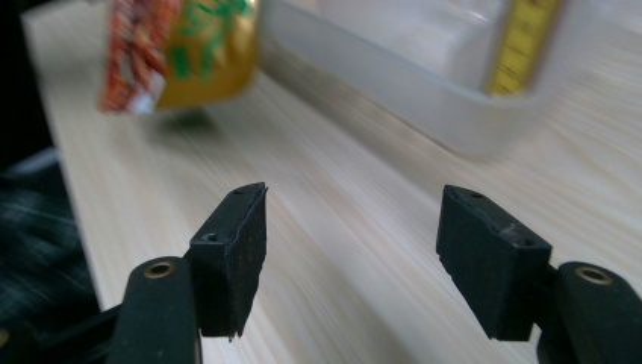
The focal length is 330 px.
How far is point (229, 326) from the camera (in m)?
0.07
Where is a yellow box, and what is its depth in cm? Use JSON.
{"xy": [523, 41], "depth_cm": 14.6}
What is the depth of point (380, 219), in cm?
17.3
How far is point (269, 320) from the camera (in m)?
0.15
